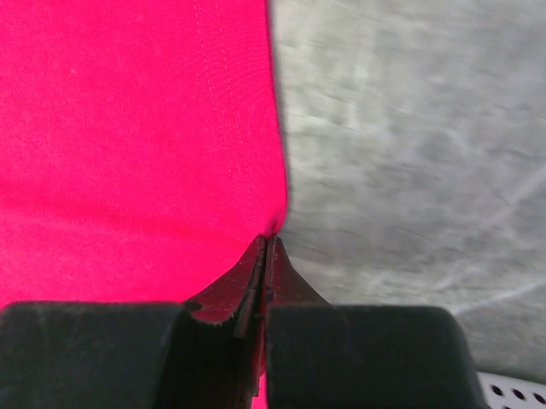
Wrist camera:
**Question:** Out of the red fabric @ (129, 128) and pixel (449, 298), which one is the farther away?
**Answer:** pixel (449, 298)

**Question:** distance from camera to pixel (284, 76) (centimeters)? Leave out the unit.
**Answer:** 11.2

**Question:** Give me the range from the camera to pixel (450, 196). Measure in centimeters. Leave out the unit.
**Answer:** 13.1

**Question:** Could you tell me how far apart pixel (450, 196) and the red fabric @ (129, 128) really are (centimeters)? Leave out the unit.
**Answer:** 12.7

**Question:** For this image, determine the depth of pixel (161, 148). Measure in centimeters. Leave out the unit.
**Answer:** 13.0

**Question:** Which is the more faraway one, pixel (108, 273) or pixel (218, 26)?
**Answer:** pixel (108, 273)

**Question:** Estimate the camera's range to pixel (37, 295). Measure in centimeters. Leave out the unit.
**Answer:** 18.8

